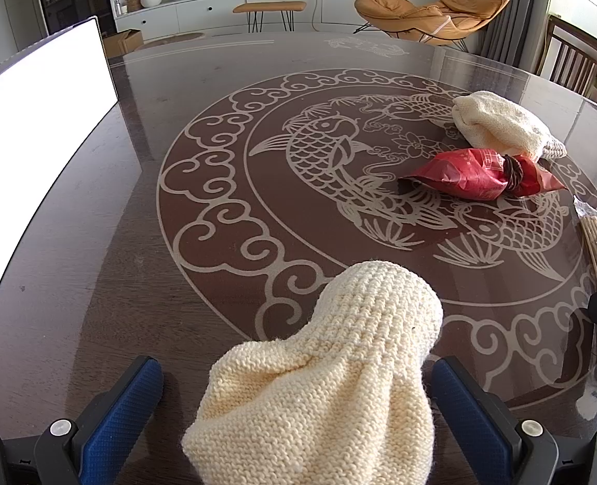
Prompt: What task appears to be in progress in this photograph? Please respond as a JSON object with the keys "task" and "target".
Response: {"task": "picking up or placing an item on a tabletop", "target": "cream knitted item between the gripper fingers"}

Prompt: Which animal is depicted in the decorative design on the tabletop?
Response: Fish

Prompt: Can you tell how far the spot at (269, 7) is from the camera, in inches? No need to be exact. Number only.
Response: 70

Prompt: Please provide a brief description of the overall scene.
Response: A gripper with two blue-padded fingers is positioned around a cream knitted item above a dark, glossy table with an ornate pale design. A red wrapped packet and another cream knitted item rest farther back on the table. The background includes a tan chair, white cabinets and a dark wooden chair.

